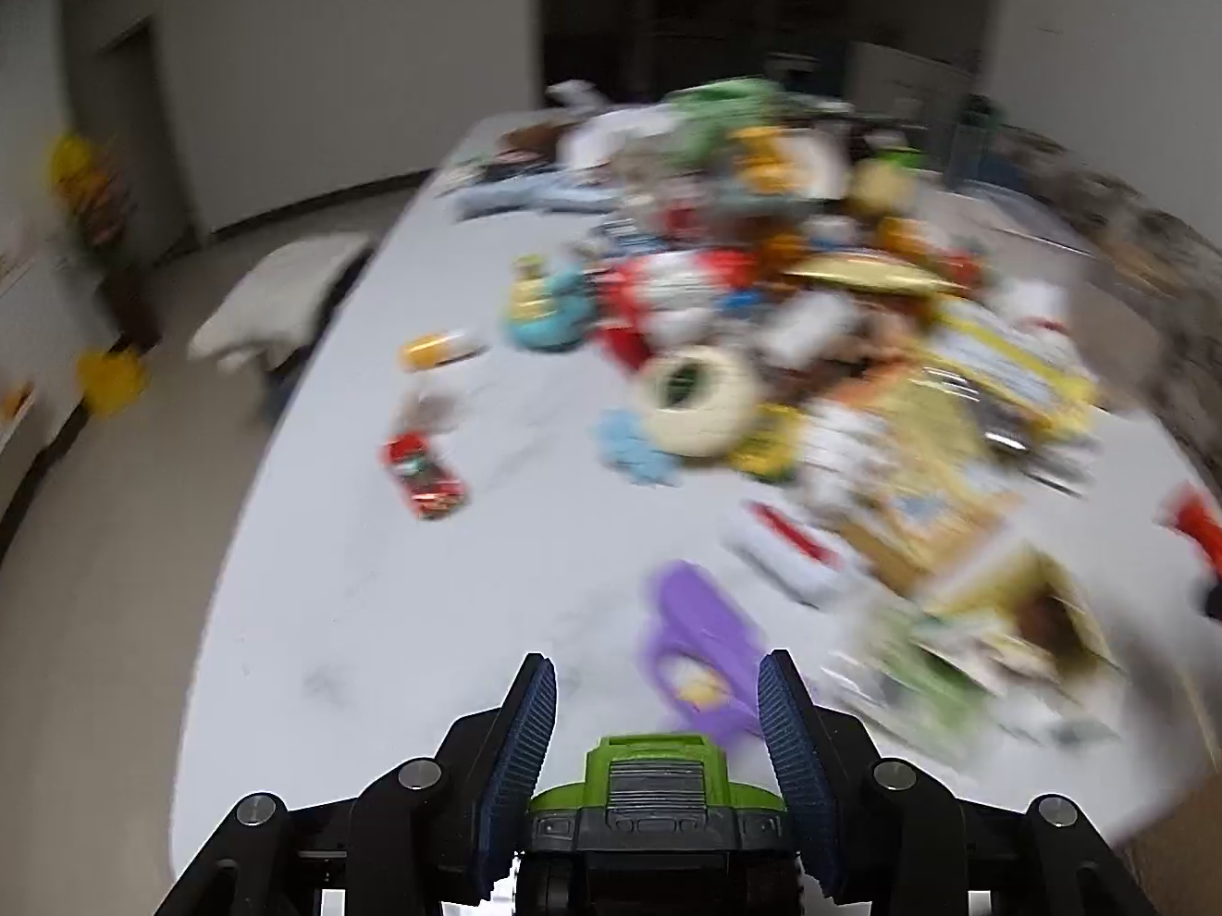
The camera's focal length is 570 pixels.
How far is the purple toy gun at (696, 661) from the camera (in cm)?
24.8
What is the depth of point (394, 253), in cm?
54.0
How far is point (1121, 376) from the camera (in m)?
0.396
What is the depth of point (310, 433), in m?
0.353
